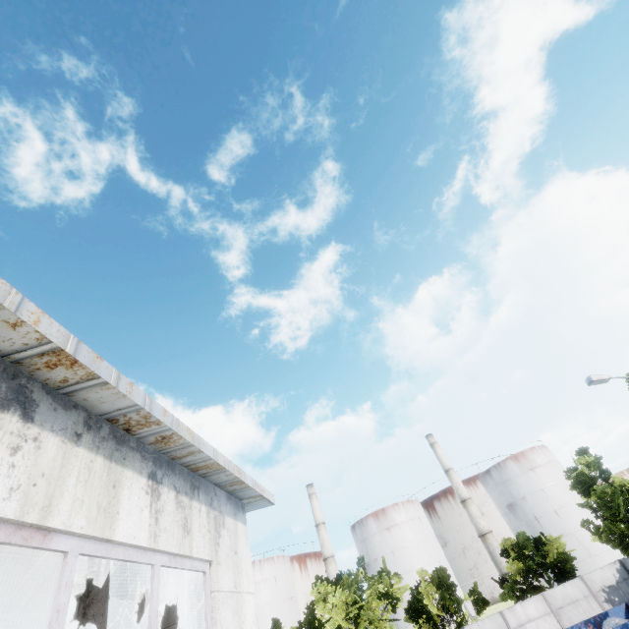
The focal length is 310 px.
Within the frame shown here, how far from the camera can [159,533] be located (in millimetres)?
3270

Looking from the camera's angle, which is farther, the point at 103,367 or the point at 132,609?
the point at 132,609

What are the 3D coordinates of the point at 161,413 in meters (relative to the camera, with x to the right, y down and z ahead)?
(-1.64, 1.06, 3.37)

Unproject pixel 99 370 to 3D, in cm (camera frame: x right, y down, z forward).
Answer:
(-182, 47, 267)

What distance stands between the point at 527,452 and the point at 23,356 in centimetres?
6645

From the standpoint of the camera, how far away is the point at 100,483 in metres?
2.77

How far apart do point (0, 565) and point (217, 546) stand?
4.75m

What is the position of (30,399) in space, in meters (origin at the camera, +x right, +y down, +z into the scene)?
(-2.18, 0.65, 2.42)

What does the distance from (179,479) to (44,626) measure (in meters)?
1.93

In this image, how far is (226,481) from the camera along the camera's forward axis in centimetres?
483

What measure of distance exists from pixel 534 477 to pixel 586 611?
35118 millimetres

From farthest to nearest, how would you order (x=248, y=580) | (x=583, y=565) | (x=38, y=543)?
(x=583, y=565)
(x=248, y=580)
(x=38, y=543)

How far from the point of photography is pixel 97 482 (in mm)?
2742

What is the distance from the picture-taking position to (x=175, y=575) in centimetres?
507

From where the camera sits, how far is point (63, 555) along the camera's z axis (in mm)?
2322

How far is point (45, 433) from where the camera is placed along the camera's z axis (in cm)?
243

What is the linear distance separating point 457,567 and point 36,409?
102 m

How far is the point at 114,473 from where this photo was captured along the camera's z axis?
2.97m

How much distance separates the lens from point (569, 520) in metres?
45.6

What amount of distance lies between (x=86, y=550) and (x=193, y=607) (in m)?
3.43

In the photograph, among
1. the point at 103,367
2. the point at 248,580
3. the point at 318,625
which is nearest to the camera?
the point at 103,367

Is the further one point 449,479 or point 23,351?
point 449,479

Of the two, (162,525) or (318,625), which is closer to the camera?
(162,525)
